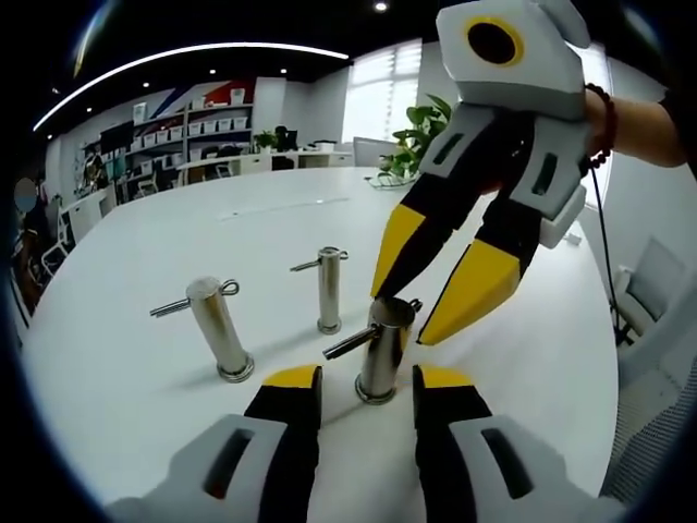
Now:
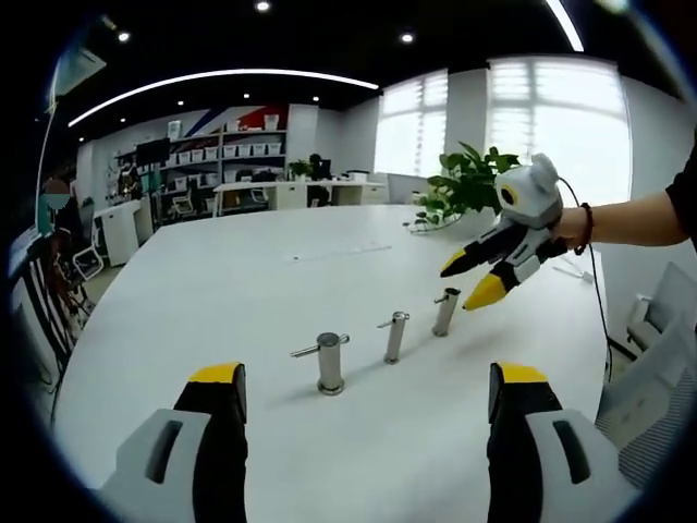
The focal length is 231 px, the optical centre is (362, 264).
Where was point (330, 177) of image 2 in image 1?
[296, 147]
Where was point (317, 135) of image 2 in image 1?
[284, 108]
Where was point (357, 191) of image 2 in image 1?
[324, 160]
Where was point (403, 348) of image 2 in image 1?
[345, 309]
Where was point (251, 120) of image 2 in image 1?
[216, 96]
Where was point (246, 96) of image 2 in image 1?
[212, 72]
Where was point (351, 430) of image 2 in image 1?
hidden
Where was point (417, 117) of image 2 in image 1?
[388, 85]
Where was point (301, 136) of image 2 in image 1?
[267, 110]
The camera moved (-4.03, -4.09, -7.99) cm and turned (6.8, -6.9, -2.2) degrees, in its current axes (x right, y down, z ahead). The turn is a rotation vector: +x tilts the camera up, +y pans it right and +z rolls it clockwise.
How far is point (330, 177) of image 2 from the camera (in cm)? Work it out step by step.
In image 1: (296, 147)
Lens distortion: too large to triangulate
Depth by eye ≈ 370.6 cm
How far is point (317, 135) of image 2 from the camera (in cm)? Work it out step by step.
In image 1: (284, 108)
Lens distortion: too large to triangulate
Depth by eye ≈ 491.2 cm
